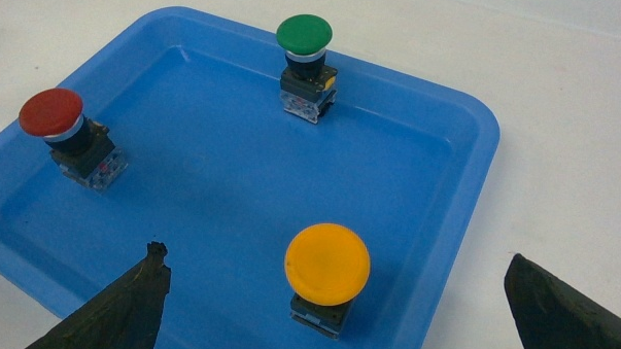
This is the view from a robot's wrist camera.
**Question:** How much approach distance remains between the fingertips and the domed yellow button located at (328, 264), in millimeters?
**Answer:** Around 63 mm to go.

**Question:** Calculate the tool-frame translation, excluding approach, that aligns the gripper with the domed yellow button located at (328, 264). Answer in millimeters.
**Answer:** Shift 4 mm right and 55 mm down.

